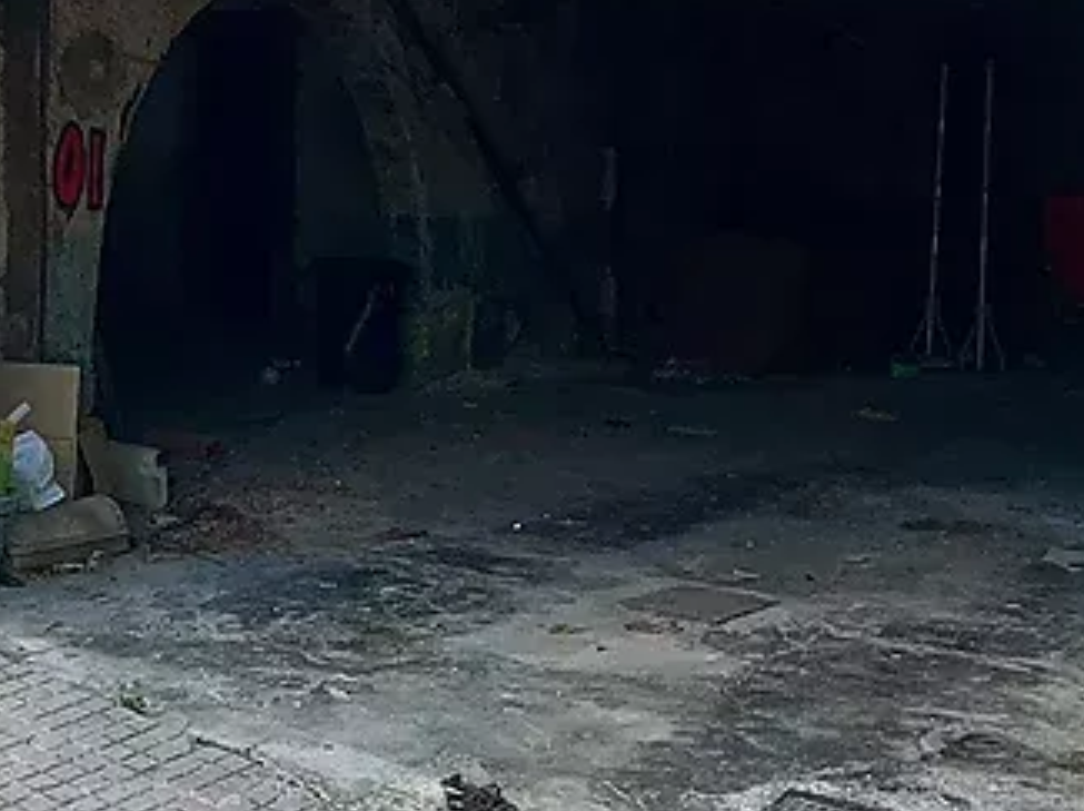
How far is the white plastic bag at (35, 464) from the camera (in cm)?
707.4
